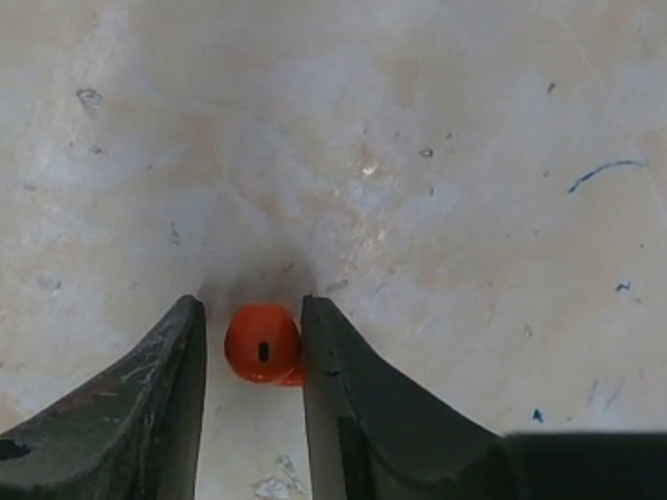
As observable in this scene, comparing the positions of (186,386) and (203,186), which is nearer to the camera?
(186,386)

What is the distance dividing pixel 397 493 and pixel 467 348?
11.2cm

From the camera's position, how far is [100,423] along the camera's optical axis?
8.1 centimetres

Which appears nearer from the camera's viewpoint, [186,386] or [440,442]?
[440,442]

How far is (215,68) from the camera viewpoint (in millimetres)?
136

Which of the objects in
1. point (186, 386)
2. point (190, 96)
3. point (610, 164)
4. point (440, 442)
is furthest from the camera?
point (610, 164)

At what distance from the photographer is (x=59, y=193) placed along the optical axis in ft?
0.452

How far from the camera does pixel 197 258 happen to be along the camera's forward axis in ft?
0.483

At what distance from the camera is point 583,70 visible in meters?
0.150

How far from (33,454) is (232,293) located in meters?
0.083

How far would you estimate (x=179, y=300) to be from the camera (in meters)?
0.140

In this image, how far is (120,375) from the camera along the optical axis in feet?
0.319

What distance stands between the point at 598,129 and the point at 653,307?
45 millimetres

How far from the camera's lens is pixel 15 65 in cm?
12.9

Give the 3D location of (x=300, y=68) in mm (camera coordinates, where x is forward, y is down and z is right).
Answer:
(139, -35, -7)

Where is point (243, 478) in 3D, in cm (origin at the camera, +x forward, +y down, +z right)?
(16.5, 5.2, -2.1)

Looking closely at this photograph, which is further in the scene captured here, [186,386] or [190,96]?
[190,96]

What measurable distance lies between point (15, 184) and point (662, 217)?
138 mm

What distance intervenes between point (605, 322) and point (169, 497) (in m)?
0.114

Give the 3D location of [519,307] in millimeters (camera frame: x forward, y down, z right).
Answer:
(165, 13, 41)

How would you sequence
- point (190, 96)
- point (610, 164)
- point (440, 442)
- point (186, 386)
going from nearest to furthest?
point (440, 442)
point (186, 386)
point (190, 96)
point (610, 164)

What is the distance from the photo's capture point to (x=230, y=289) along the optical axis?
15.1 cm
